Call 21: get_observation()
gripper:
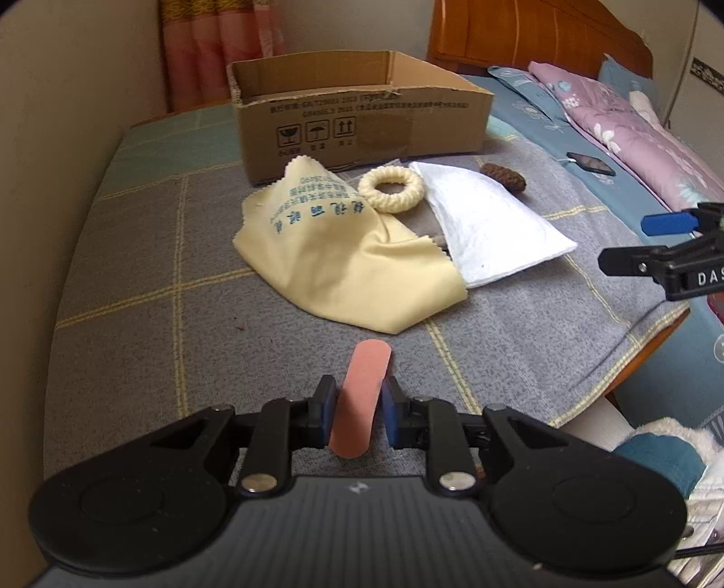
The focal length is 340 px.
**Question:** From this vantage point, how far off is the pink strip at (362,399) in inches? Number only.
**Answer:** 6.0

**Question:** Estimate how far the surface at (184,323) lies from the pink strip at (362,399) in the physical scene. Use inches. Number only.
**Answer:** 4.6

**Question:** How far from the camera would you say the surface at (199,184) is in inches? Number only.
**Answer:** 10.7

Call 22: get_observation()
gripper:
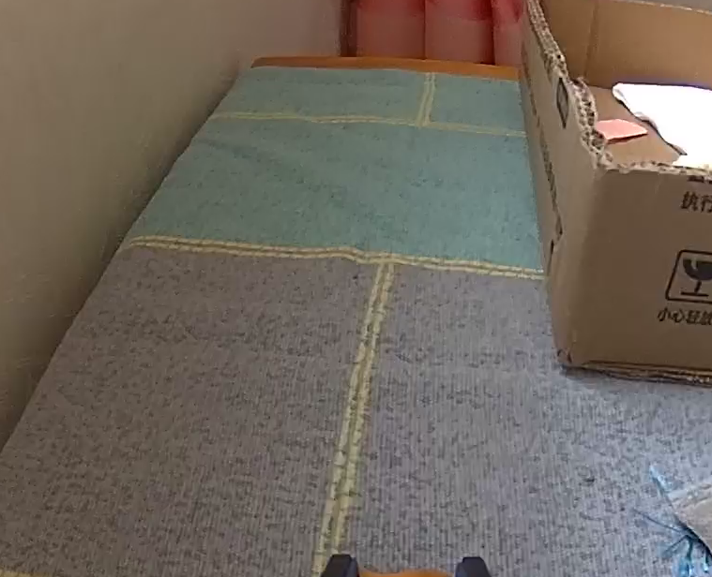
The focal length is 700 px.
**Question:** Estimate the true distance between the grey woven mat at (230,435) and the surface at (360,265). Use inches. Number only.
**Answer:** 3.6

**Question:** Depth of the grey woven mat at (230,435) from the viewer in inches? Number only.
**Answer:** 8.0

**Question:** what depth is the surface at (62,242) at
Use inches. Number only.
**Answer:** 10.4

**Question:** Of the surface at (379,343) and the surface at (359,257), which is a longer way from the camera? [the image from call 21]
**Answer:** surface at (359,257)

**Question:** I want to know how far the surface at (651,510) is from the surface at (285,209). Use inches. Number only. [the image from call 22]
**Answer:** 7.6

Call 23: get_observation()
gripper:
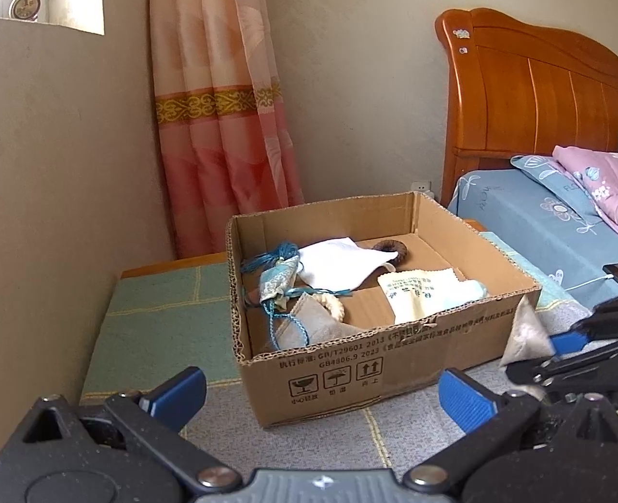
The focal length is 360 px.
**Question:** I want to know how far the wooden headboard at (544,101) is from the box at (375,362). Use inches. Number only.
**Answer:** 54.5

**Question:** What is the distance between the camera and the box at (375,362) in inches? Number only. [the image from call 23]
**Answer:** 9.4

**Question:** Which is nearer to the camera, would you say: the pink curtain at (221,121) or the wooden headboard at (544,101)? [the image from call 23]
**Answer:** pink curtain

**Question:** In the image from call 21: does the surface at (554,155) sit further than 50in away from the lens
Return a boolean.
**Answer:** False

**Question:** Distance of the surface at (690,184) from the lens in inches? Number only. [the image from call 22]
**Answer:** 6.8

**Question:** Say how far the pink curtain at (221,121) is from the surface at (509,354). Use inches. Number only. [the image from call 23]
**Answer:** 28.7

